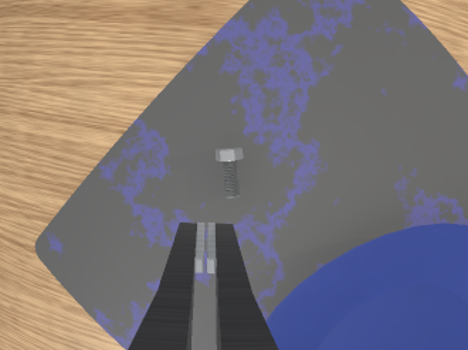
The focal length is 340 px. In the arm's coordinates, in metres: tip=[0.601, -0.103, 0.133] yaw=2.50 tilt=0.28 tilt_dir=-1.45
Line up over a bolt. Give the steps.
Bolt: at (230, 169)
Spot straight below the gripper: (243, 171)
Error right in the image ≈ -0.008 m
Error up in the image ≈ 0.003 m
Image right, in the arm's axes = (cos(yaw), sin(yaw)) = (cos(2.50), sin(2.50)) = (-0.801, 0.598)
Image up, in the arm's axes = (-sin(yaw), cos(yaw)) = (-0.598, -0.801)
Move = error right × image right + error up × image up = -0.008 × (-0.801, 0.598) + 0.003 × (-0.598, -0.801) = (0.005, -0.007) m
Goal = tip + move = (0.601, -0.103) + (0.005, -0.007) = (0.606, -0.110) m
Distance to move = √(0.005² + (-0.007)²) = 0.009 m
Lined up already (within 0.02 m)? 0.009 < 0.02, so yes
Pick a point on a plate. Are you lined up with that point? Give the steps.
Plate: at (403, 313)
Spot straight below the gripper: (243, 171)
Error right in the image ≈ 0.130 m
Error up in the image ≈ -0.107 m
Image right, in the arm's axes = (cos(yaw), sin(yaw)) = (cos(2.50), sin(2.50)) = (-0.801, 0.598)
Image up, in the arm's axes = (-sin(yaw), cos(yaw)) = (-0.598, -0.801)
Move = error right × image right + error up × image up = 0.130 × (-0.801, 0.598) + (-0.107) × (-0.598, -0.801) = (-0.040, 0.163) m
Goal = tip + move = (0.601, -0.103) + (-0.040, 0.163) = (0.561, 0.060) m
Distance to move = √((-0.040)² + 0.163²) = 0.168 m
Lined up (within 0.02 m)? 0.168 ≥ 0.02, so no
